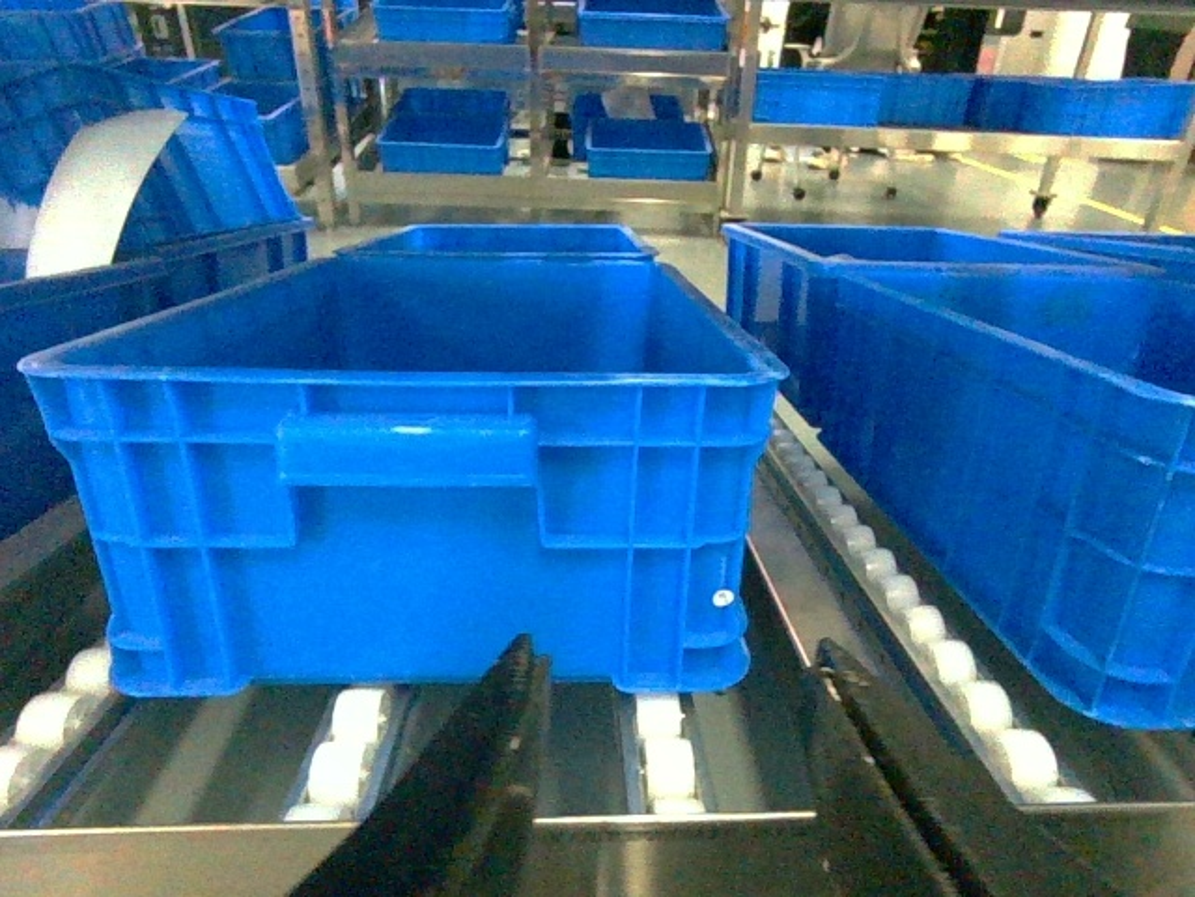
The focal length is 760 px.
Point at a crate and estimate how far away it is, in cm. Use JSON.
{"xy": [402, 486], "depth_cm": 32.4}
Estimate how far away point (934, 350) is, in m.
0.49
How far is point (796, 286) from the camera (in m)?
0.79
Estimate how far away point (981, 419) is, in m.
0.44
